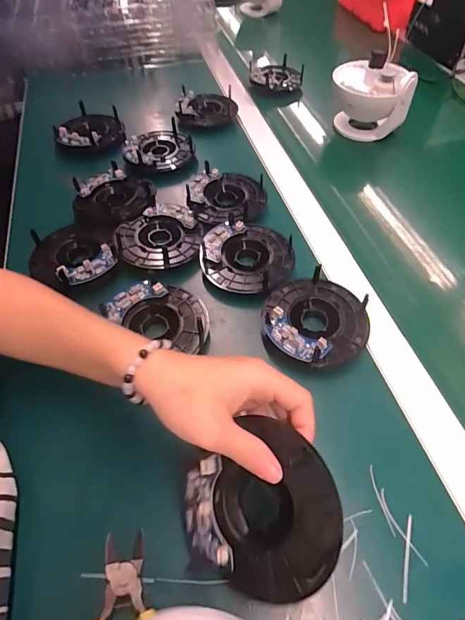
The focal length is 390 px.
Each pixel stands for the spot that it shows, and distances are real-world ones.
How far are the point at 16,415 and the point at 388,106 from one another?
1.980 ft

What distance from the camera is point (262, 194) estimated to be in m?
0.493

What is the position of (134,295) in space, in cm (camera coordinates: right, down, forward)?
(-9.7, -1.5, 38.9)

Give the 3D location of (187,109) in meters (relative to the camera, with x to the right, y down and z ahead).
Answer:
(-0.072, -0.325, 0.617)

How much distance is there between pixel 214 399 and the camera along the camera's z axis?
0.231m

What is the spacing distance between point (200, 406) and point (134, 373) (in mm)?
46

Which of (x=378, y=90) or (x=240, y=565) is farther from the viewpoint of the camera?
(x=378, y=90)

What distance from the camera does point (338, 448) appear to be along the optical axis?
12.61 inches

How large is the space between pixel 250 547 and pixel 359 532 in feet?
0.314

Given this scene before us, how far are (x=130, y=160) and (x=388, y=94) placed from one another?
37.9 cm

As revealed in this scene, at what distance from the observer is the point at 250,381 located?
0.777 ft

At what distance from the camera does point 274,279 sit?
1.324ft

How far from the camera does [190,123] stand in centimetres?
61.4

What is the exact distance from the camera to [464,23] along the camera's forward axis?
26.97 inches

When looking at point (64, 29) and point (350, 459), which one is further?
point (64, 29)

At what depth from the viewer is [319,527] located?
0.231 meters

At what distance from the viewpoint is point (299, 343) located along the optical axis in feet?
1.162

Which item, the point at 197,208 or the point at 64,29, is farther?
the point at 64,29

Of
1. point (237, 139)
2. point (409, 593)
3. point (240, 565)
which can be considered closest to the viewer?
point (240, 565)

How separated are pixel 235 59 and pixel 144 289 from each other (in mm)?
626

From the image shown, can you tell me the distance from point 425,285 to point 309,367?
20.4 centimetres

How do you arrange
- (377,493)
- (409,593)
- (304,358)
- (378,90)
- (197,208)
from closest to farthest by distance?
(409,593), (377,493), (304,358), (197,208), (378,90)

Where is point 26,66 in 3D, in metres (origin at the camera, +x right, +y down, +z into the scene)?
(-0.404, -0.480, 0.754)
